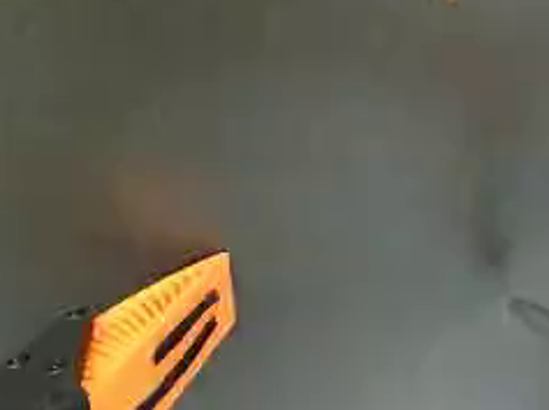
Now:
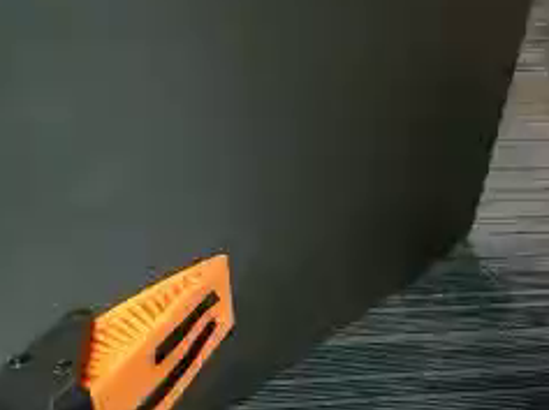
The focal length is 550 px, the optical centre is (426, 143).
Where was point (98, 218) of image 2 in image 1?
out of view
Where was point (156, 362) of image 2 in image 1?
on the gripper
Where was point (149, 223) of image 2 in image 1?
out of view
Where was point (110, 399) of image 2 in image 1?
on the gripper
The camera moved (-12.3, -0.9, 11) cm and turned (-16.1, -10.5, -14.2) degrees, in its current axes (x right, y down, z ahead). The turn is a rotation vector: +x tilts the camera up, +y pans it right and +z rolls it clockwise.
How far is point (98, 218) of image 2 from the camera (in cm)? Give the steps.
Match in image 1: out of view, so can't triangulate
Depth ≈ 47.2 cm
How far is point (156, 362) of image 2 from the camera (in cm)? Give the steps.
Match in image 1: it moves with the camera, so can't triangulate
Depth ≈ 14.1 cm
